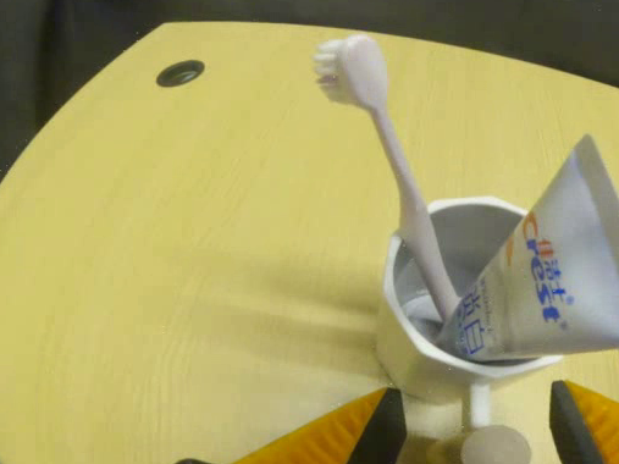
What's the front-to-back distance from pixel x=211, y=397 to pixel x=602, y=75, relative to the camera?
Answer: Behind pixel x=211, y=397, at a greater camera distance, sits pixel x=602, y=75, by 7.5 inches.
What's the front-to-back distance from pixel x=330, y=311 to pixel x=347, y=204, relative to the camera?
Answer: Behind pixel x=330, y=311, at a greater camera distance, sits pixel x=347, y=204, by 1.9 inches.
What's the front-to-back distance from pixel x=421, y=376 to pixel x=194, y=23, relative to the camera?
Answer: Behind pixel x=421, y=376, at a greater camera distance, sits pixel x=194, y=23, by 14.7 inches.
What is the Euclidean distance between pixel x=194, y=23 and pixel x=344, y=255?
Answer: The vector from pixel x=194, y=23 to pixel x=344, y=255 has a length of 19.7 inches.
Depth reading at pixel x=344, y=255?
Answer: The distance between the lens and pixel x=344, y=255 is 10.0 inches.
